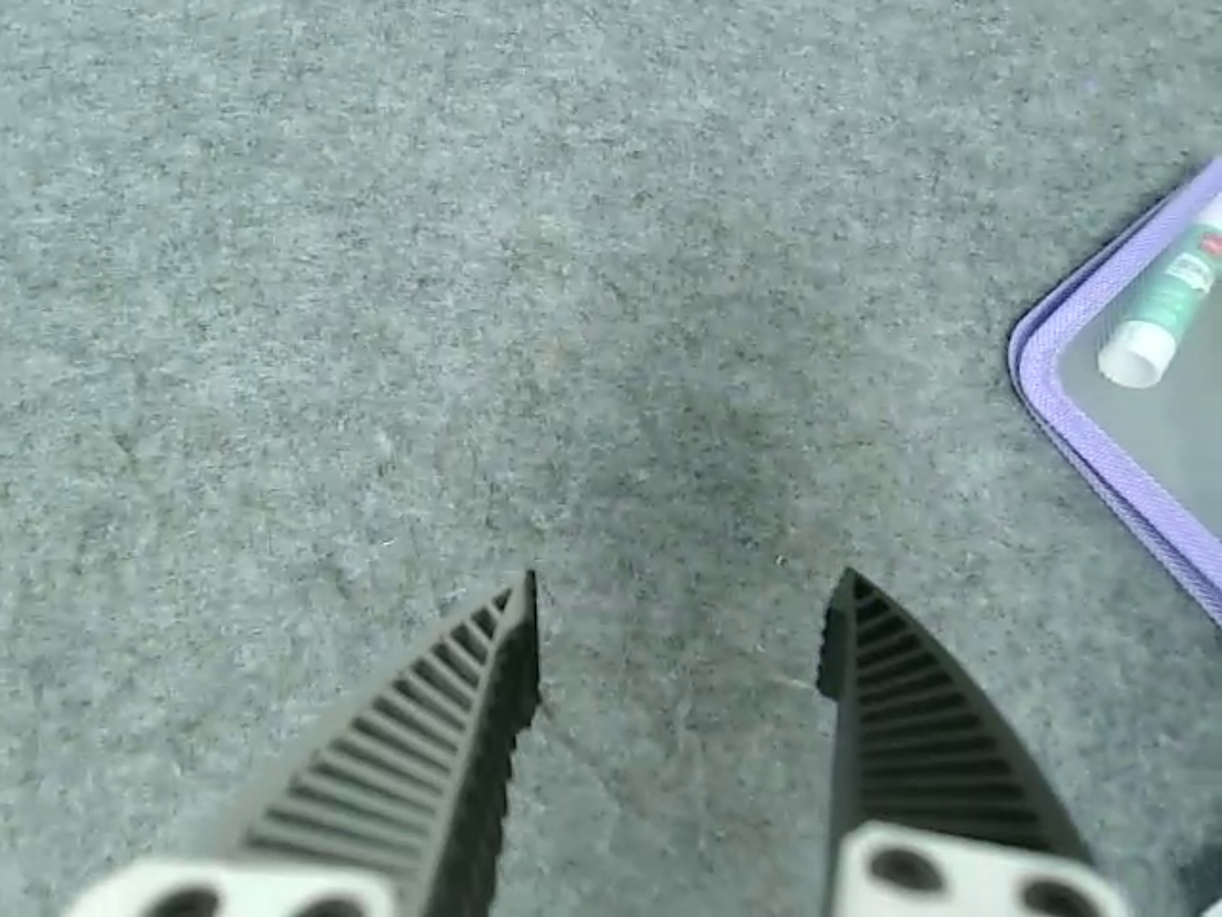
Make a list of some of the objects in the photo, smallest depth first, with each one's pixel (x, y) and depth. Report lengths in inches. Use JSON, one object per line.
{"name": "purple pencil case", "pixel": [1119, 365], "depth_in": 11.7}
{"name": "green glue stick", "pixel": [1171, 293], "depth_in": 12.0}

